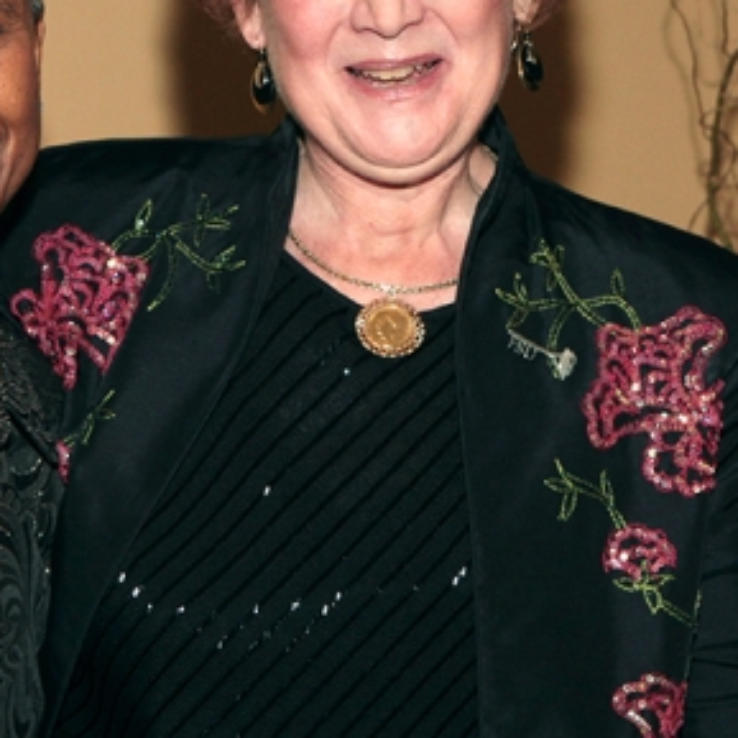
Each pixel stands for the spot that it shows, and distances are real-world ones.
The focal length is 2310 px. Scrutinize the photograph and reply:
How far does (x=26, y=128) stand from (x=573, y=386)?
603 millimetres

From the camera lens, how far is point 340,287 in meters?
2.36

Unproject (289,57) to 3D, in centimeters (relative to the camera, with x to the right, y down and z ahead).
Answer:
(-8, -32, 233)

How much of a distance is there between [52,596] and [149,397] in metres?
0.22

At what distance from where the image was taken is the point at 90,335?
2.31 m

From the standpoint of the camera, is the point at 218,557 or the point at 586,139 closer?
the point at 218,557

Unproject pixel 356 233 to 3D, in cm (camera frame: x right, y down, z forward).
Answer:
(-1, -14, 240)

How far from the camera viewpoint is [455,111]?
2.31 meters

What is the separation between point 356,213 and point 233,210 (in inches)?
5.0

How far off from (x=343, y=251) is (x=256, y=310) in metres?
0.13

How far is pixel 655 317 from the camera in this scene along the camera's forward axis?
7.75 feet

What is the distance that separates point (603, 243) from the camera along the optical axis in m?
2.42

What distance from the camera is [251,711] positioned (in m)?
2.14

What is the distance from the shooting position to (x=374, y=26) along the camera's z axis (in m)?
2.25

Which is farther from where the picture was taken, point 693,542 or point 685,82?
point 685,82

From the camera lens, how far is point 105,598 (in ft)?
7.10

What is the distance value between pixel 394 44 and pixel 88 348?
1.41 ft

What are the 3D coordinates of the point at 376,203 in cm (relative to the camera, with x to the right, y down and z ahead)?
(1, -17, 240)

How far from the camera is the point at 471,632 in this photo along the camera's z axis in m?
2.20

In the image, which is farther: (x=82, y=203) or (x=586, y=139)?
(x=586, y=139)

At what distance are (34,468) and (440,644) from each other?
42 cm
